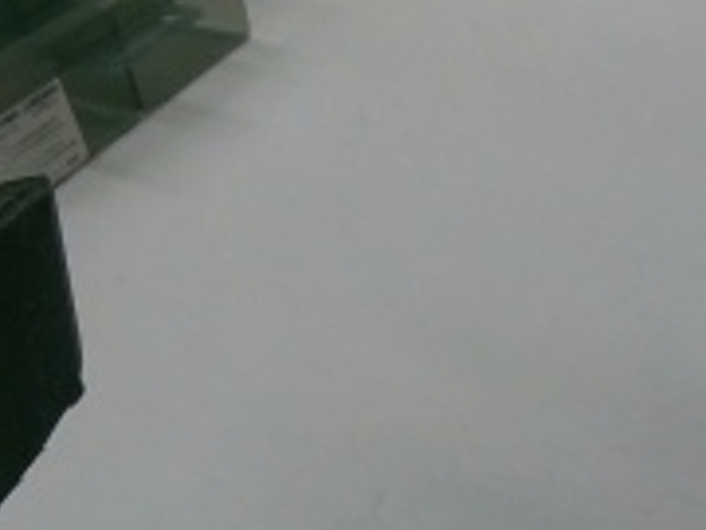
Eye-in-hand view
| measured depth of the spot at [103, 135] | 28.4cm |
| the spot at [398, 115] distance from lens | 27.8cm |
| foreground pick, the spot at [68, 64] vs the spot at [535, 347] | the spot at [535, 347] |
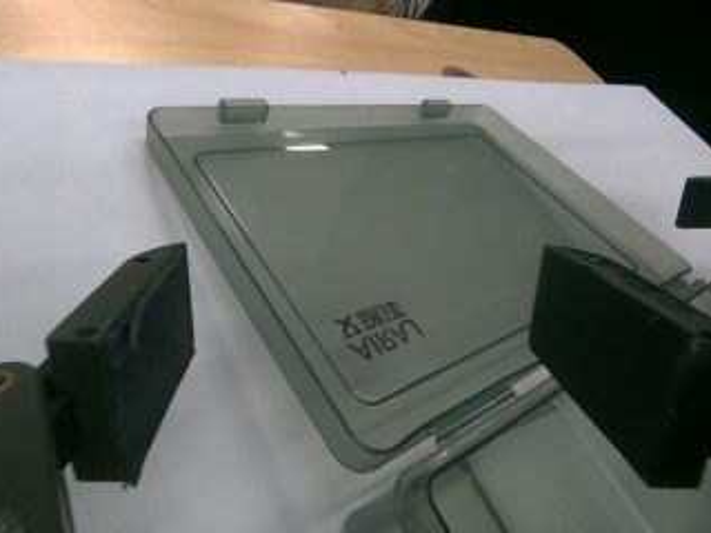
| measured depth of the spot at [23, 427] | 5.3cm |
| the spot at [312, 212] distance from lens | 18.6cm |
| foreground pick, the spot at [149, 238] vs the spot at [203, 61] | the spot at [149, 238] |
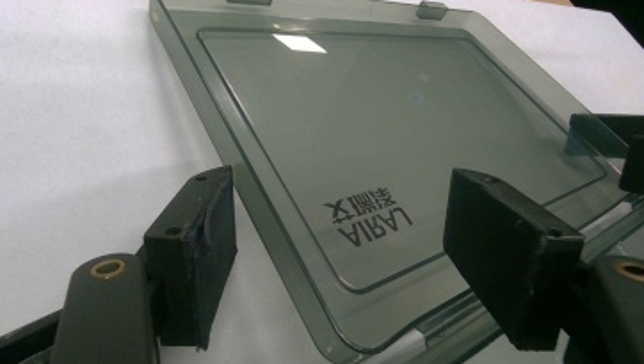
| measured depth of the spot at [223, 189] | 8.5cm |
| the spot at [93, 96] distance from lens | 11.1cm |
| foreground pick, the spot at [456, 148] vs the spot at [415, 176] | the spot at [415, 176] |
